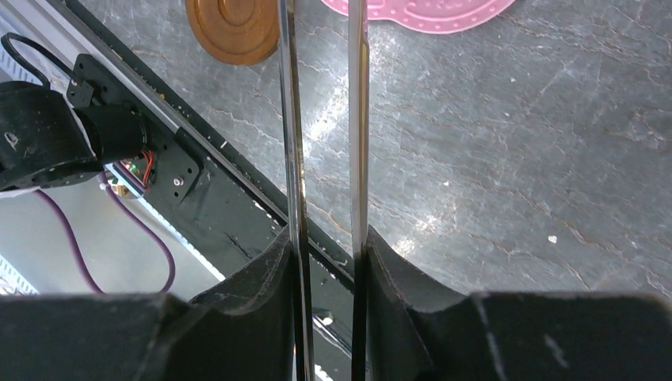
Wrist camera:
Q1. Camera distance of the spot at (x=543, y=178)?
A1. 274 mm

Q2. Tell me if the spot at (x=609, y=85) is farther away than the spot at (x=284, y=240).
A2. yep

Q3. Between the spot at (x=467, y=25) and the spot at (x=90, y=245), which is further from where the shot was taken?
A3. the spot at (x=90, y=245)

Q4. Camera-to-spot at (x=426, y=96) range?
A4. 286 mm

